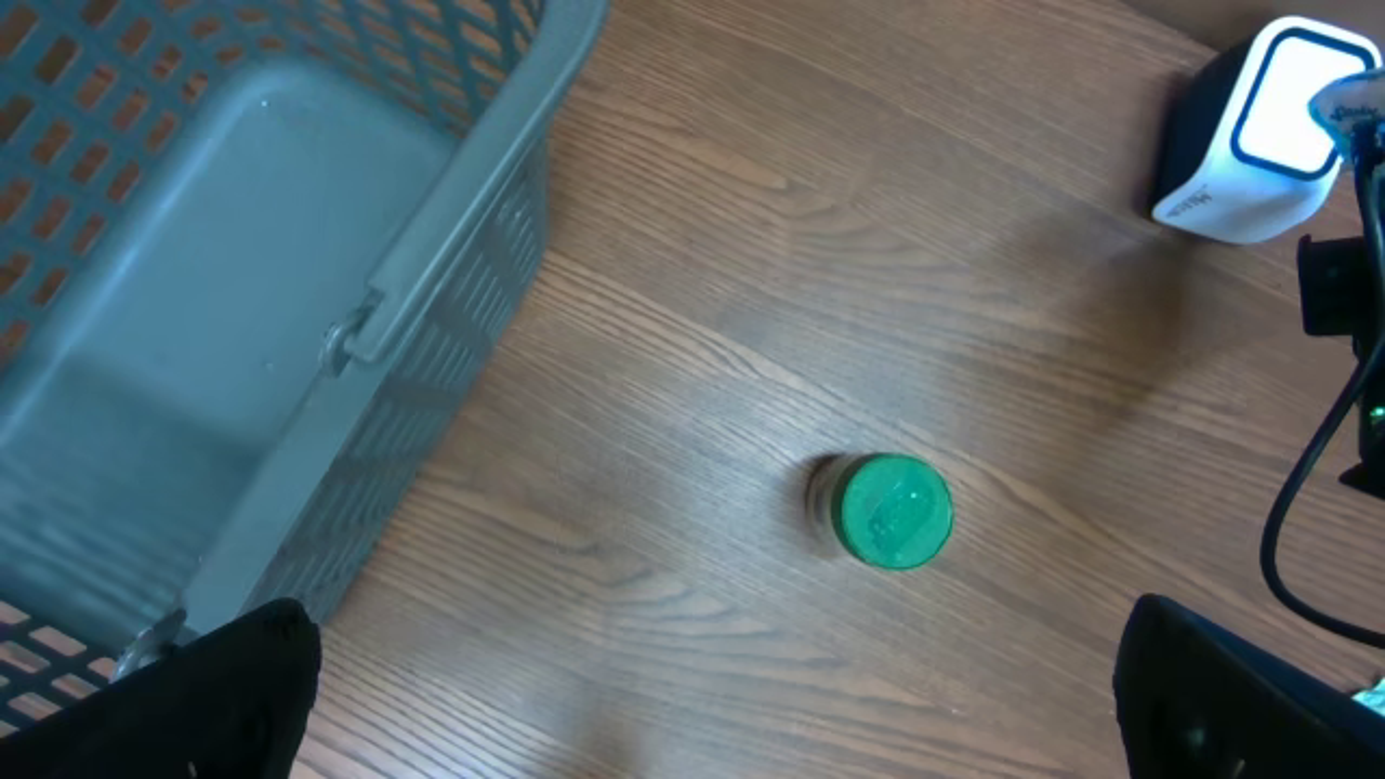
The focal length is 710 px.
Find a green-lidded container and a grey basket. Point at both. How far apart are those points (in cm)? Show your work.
Green-lidded container: pixel (877, 494), depth ~ 39.4 cm
Grey basket: pixel (271, 249), depth ~ 46.1 cm
Difference in the image plane ~ 41.1 cm
Depth difference = 46.1 - 39.4 = 6.7 cm
Straight-line distance = sqrt(difference in the image plane**2 + depth difference**2) = sqrt(41.1**2 + 6.7**2) = 41.6 cm
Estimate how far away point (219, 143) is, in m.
0.47
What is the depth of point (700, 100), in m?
0.50
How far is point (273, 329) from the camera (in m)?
0.46
